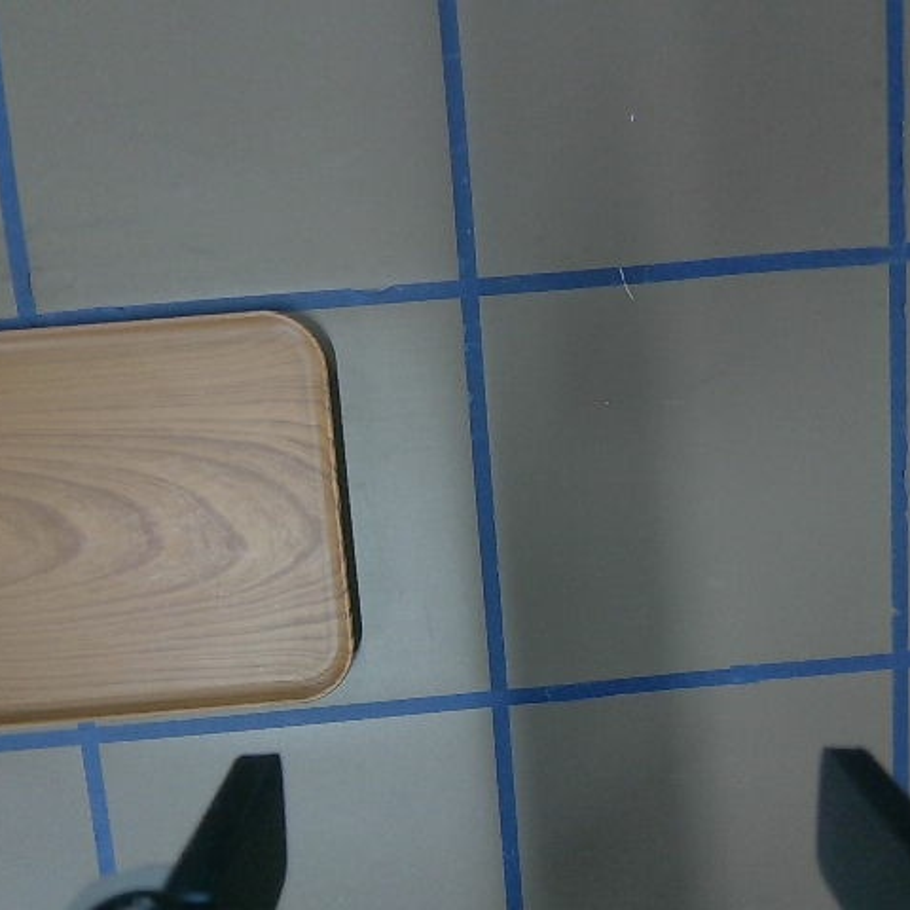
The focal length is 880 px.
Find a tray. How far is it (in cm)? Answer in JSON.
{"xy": [103, 503], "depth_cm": 50.0}
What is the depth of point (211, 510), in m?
0.50
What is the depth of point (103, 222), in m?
0.48
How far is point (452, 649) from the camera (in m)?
0.52
